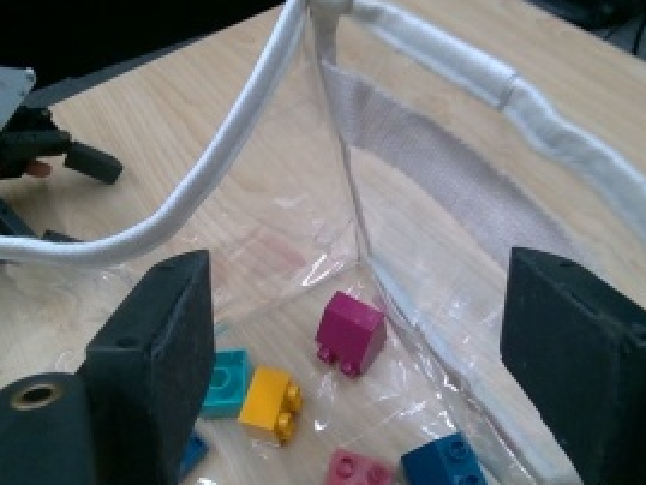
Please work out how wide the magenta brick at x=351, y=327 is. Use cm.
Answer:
about 3.4 centimeters
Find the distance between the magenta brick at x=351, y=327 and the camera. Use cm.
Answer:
about 29.0 centimeters
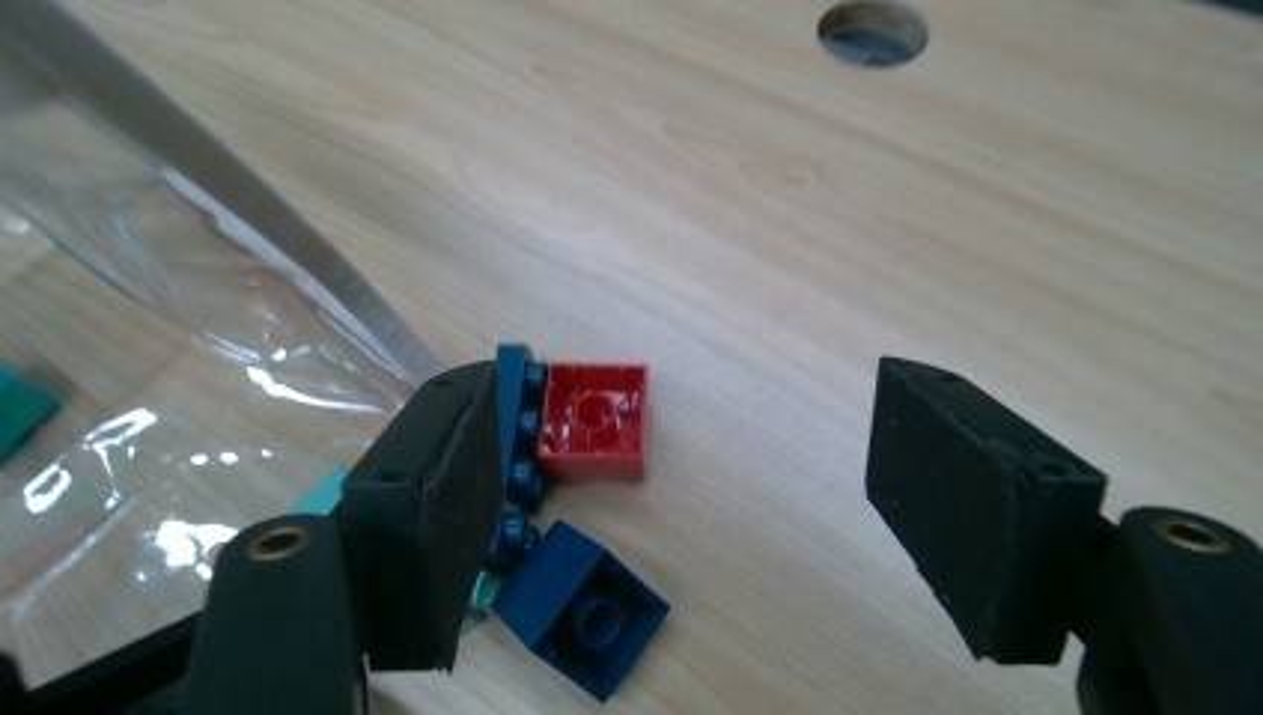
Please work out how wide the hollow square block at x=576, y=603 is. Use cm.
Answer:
about 4.1 centimeters
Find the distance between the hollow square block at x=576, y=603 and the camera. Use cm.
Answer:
about 17.3 centimeters
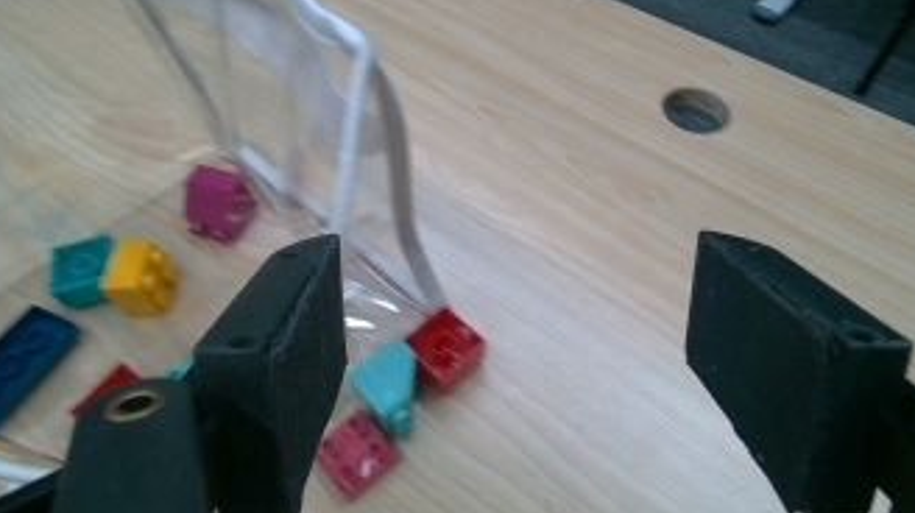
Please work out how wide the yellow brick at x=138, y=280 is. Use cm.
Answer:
about 3.5 centimeters
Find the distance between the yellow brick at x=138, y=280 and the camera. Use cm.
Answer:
about 31.8 centimeters
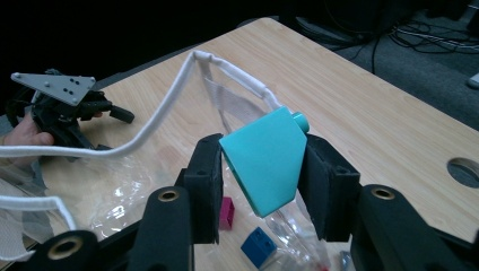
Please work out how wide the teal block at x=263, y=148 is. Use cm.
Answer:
about 2.9 centimeters
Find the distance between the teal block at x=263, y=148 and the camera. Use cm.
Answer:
about 9.3 centimeters
